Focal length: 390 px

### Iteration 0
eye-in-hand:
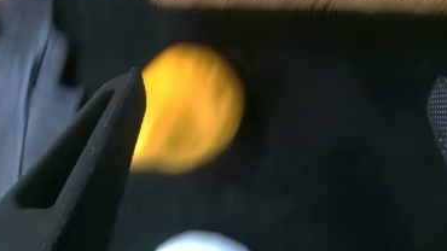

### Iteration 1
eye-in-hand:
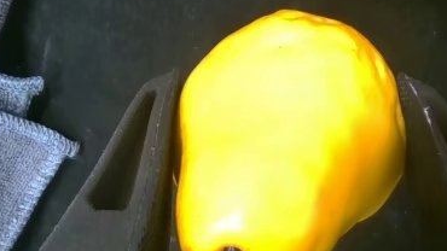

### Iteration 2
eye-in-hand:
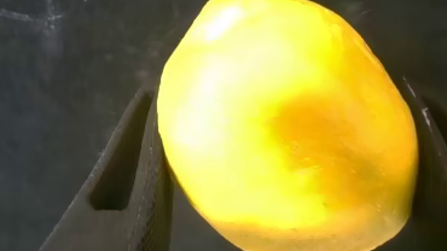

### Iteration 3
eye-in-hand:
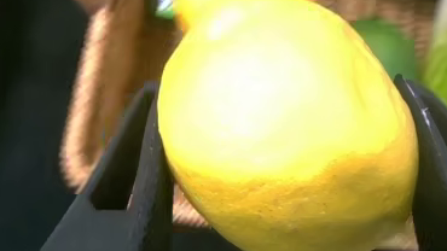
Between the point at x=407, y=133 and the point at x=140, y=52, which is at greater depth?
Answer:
Between the point at x=140, y=52 and the point at x=407, y=133, the one that lies farther from the camera is the point at x=140, y=52.
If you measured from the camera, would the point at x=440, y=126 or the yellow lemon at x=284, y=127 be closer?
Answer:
Between the point at x=440, y=126 and the yellow lemon at x=284, y=127, the lens is nearest to the yellow lemon at x=284, y=127.
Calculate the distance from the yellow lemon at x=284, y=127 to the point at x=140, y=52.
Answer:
In the real scene, the yellow lemon at x=284, y=127 and the point at x=140, y=52 are separated by 6.8 in, point to point.
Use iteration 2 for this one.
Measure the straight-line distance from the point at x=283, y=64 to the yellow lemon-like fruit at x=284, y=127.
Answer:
The distance from the point at x=283, y=64 to the yellow lemon-like fruit at x=284, y=127 is 0.6 in.
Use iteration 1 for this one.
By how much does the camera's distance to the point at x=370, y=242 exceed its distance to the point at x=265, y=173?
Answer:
Along the optical axis, the point at x=370, y=242 lies beyond the point at x=265, y=173 by 2.7 in.
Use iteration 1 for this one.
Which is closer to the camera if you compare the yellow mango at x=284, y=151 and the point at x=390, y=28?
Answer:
Weighing the yellow mango at x=284, y=151 against the point at x=390, y=28 for camera distance, the nearer is the yellow mango at x=284, y=151.
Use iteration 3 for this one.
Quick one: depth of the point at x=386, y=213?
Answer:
The estimated depth of the point at x=386, y=213 from the camera is 3.9 in.
